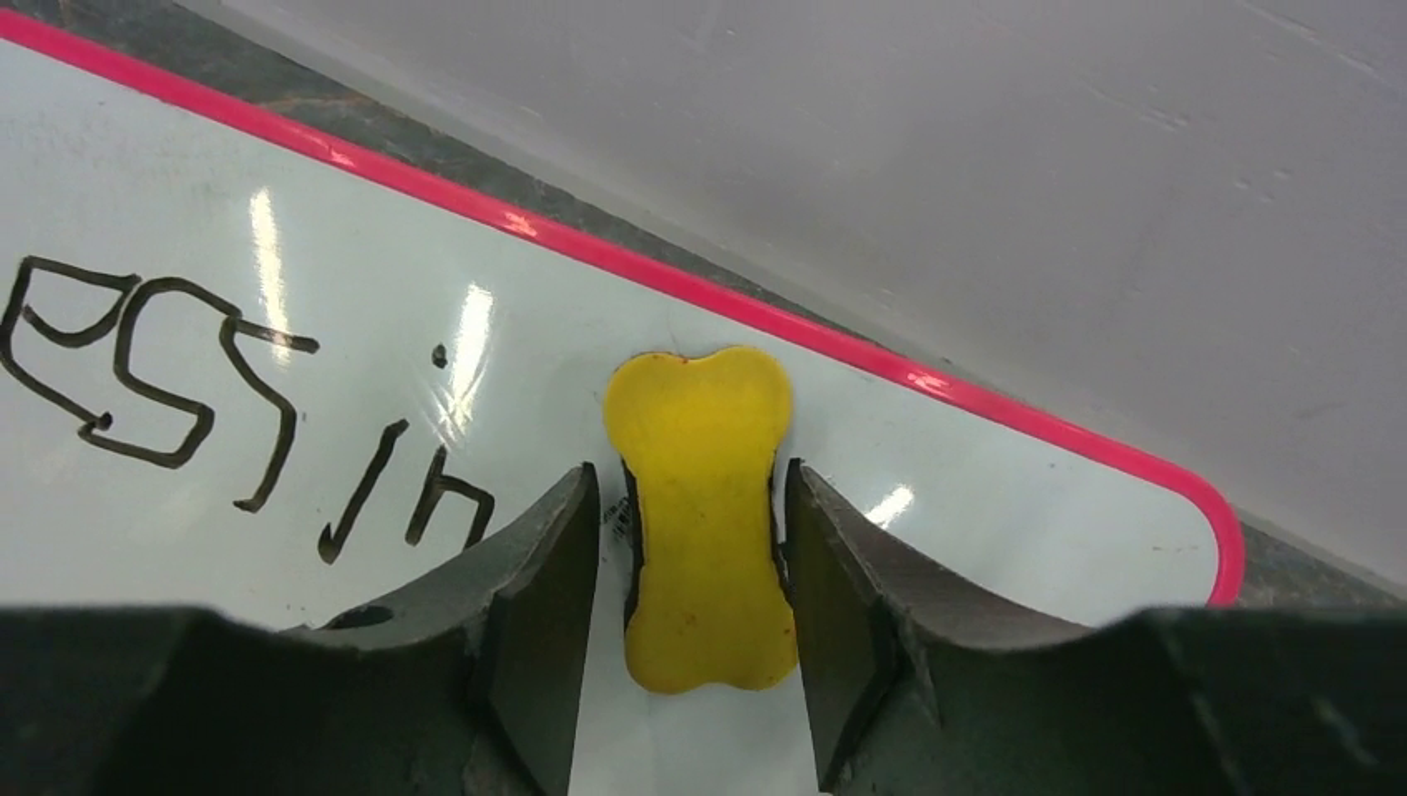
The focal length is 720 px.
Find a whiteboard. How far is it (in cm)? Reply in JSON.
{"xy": [314, 330], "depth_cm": 15.4}
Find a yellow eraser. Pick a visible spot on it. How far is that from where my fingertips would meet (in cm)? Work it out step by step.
Where the fingertips would meet: pixel (692, 481), depth: about 15.0 cm
Yellow eraser: pixel (696, 410), depth: about 14.7 cm
Forward = object depth - fingertip depth = 14.7 - 15.0 = -0.3 cm
Right of the fingertips: about 0.1 cm
Down from the fingertips: about -1.5 cm
Distance = sqrt(forward^2 + right^2 + down^2) = sqrt((-0.3)^2 + 0.1^2 + (-1.5)^2) = 1.5 cm
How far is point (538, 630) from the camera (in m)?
0.092
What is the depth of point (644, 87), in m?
0.405
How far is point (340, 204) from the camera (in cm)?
15.2
